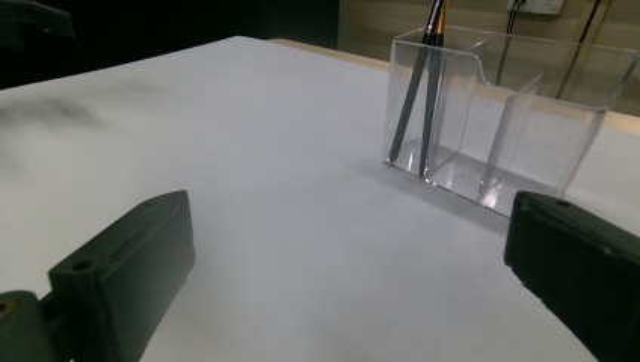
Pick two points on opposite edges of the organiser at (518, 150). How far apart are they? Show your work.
Real size ≈ 12.5 cm
Edge pixels: (387, 109), (594, 136)
Size in the image = √((594 − 387)² + (136 − 109)²) = 209 px
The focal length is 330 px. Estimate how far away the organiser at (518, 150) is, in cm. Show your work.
Depth = focal length × real size ÷ size in the image = 330 × 12.5 ÷ 209 = 19.7 cm
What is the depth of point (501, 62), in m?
0.232
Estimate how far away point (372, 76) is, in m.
0.454
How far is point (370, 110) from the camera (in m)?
0.364
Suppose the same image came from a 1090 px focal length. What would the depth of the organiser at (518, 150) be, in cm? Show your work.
Depth = focal length × real size ÷ size in the image = 1090 × 12.5 ÷ 209 = 65.2 cm
